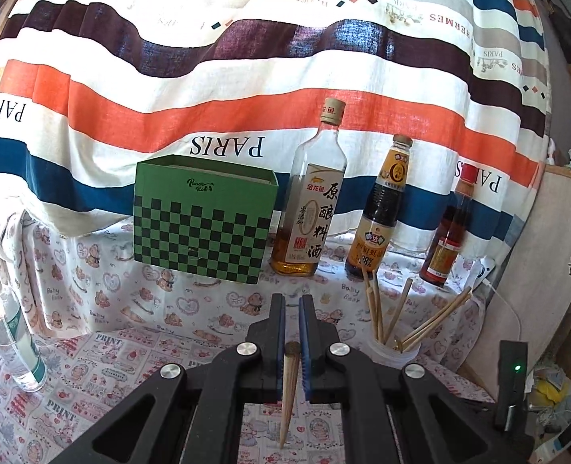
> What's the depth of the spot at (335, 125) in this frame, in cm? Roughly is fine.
30
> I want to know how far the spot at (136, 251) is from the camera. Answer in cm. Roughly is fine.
28
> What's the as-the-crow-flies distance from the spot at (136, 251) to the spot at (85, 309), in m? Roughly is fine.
0.19
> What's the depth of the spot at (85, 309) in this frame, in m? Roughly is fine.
0.31
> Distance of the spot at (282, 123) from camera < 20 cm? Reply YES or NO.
NO.
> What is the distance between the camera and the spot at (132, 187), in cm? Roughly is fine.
33
